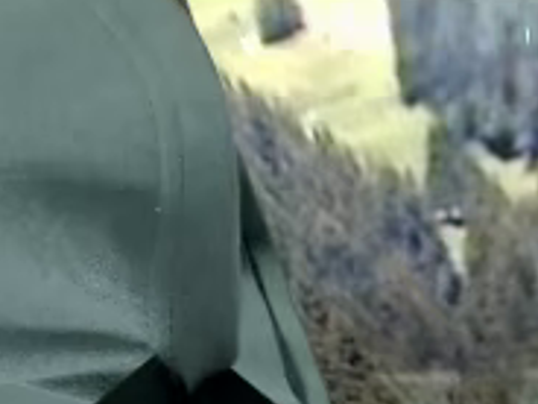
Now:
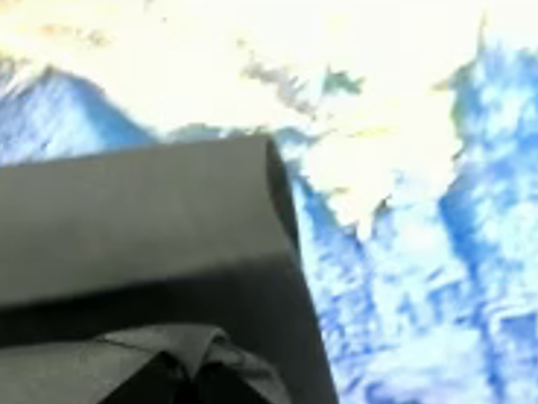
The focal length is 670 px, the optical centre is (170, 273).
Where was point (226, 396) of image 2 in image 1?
on the gripper
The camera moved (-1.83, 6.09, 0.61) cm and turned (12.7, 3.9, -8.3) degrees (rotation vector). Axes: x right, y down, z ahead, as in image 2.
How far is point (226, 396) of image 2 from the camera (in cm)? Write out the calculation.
Same point in image 1: it moves with the camera, so can't triangulate
Depth by eye ~ 15.7 cm
